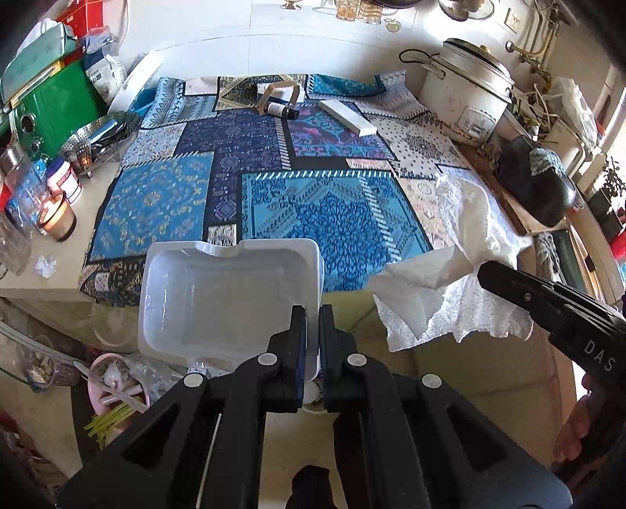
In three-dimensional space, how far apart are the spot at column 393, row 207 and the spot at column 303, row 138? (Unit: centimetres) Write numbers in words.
Twenty centimetres.

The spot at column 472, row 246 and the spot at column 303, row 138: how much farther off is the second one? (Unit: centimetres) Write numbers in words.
Twenty-eight centimetres.

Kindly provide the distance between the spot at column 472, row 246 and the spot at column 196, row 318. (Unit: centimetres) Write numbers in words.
Seventeen centimetres.

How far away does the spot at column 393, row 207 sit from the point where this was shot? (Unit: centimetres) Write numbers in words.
Thirty-three centimetres.

